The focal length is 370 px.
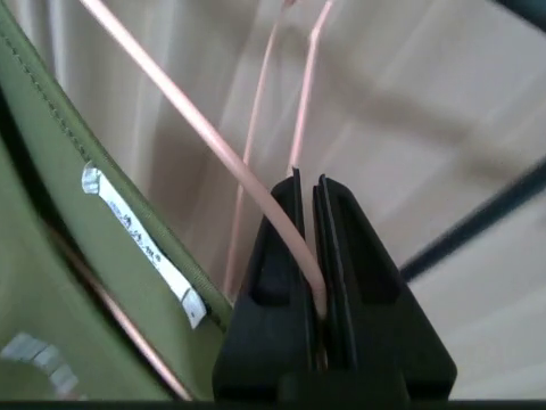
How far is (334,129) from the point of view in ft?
1.837

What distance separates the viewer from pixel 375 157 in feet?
1.902

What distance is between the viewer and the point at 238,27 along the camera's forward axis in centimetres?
50.1

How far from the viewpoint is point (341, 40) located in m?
0.460

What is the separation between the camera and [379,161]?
1.916ft

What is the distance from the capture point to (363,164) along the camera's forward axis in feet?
1.960
